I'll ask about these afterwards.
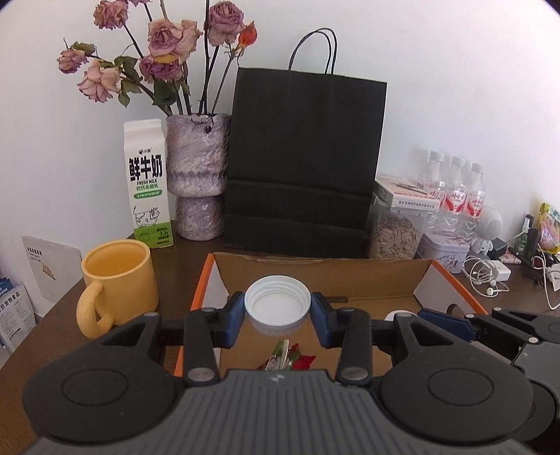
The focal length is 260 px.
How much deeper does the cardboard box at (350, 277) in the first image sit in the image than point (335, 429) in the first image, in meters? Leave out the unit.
0.31

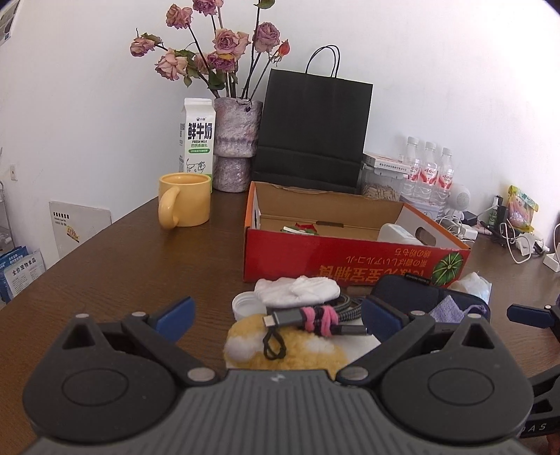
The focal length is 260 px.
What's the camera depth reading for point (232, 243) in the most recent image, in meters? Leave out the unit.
0.40

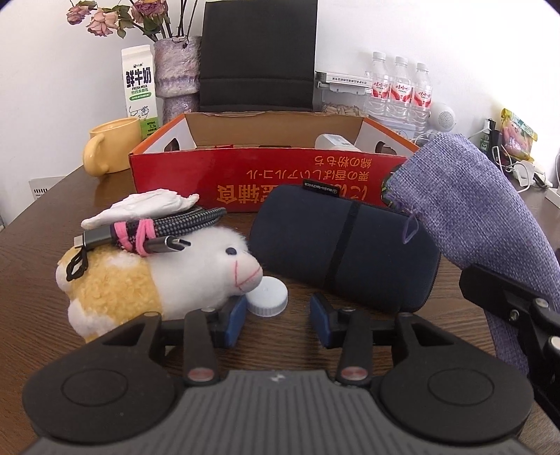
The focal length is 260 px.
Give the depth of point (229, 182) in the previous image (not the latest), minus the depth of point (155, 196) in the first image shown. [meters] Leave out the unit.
0.24

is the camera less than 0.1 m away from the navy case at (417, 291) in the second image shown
No

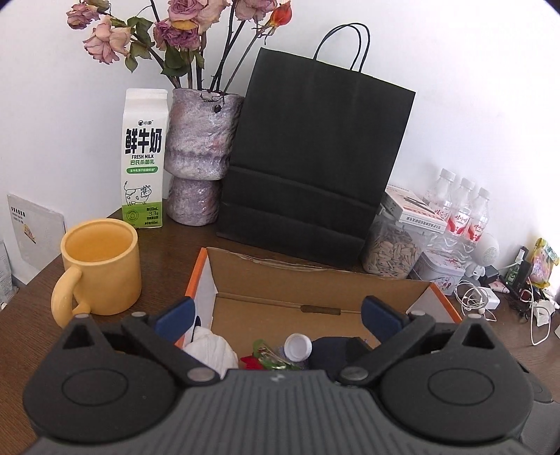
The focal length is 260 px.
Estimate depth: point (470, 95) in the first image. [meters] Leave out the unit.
0.42

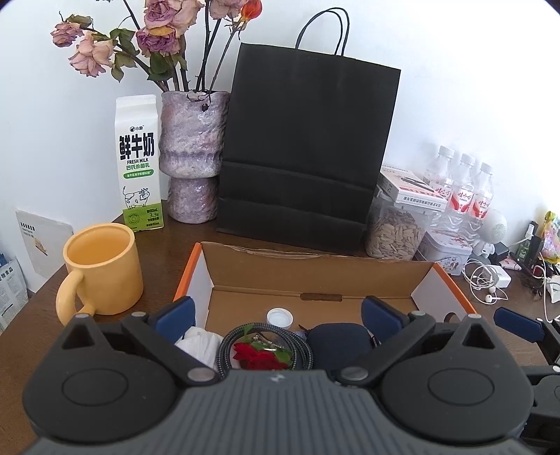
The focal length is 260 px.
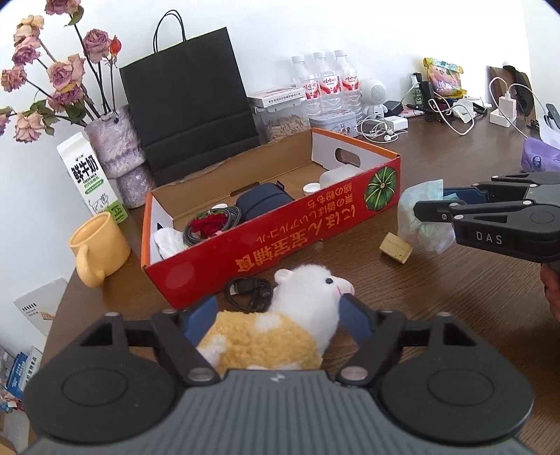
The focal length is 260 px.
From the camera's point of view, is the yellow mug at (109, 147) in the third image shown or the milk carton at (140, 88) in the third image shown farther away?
milk carton

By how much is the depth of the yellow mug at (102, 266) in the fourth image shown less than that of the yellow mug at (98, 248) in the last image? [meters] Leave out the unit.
0.13

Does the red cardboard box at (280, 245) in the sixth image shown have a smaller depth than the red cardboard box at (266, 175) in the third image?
No

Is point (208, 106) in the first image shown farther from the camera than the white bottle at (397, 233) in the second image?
Yes

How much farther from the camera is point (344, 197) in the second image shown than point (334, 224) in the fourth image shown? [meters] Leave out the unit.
0.07

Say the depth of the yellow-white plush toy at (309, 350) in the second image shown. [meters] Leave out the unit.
0.15

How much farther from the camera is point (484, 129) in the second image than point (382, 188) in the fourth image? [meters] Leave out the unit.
0.22

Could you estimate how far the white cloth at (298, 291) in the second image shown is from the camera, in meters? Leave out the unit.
0.20

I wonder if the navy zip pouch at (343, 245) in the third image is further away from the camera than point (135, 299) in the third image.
Yes

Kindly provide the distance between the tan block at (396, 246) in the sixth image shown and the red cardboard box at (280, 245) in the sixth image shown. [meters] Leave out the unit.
0.13

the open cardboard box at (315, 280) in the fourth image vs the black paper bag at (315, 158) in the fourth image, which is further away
black paper bag

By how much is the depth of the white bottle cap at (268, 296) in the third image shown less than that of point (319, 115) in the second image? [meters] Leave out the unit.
0.41

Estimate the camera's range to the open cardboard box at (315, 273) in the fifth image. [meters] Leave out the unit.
0.33

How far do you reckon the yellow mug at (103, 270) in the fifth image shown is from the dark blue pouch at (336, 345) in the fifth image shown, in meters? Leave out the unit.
0.25

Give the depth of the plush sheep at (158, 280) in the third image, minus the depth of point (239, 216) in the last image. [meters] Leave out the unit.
-0.23

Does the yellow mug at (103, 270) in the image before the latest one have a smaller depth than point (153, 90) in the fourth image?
Yes

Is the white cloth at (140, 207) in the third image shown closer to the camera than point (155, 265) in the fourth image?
Yes

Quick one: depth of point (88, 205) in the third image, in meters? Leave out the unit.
0.28

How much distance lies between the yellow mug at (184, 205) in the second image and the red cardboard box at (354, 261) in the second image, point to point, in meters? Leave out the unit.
0.28

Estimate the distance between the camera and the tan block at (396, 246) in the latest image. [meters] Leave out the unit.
0.26

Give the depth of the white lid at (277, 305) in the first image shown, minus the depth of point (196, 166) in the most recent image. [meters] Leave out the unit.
-0.43

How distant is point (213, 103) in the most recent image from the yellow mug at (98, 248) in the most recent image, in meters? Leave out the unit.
0.37

